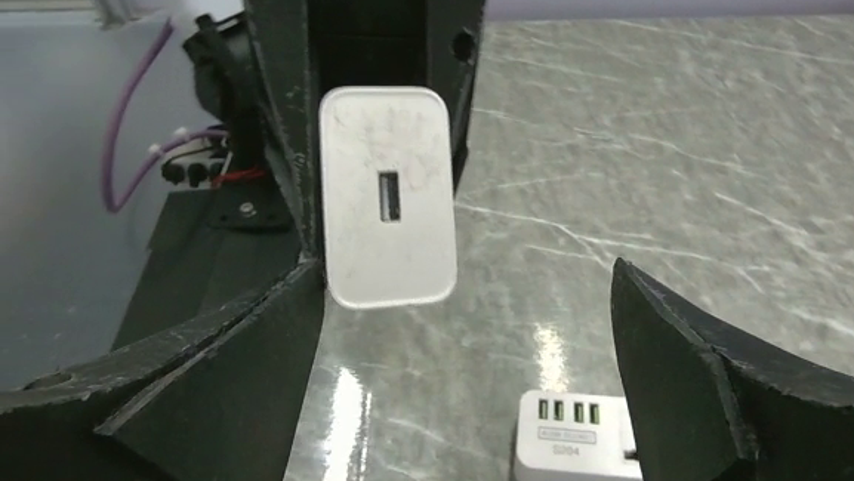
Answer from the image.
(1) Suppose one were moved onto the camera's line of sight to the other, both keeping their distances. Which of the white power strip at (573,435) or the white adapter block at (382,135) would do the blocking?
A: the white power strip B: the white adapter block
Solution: B: the white adapter block
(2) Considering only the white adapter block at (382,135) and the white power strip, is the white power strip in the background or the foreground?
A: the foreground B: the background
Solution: B: the background
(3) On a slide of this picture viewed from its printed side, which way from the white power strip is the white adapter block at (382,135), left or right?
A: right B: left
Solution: B: left
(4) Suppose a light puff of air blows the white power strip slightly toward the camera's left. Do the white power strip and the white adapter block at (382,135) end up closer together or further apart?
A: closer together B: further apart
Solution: A: closer together
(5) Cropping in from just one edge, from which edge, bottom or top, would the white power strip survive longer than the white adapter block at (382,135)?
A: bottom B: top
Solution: B: top
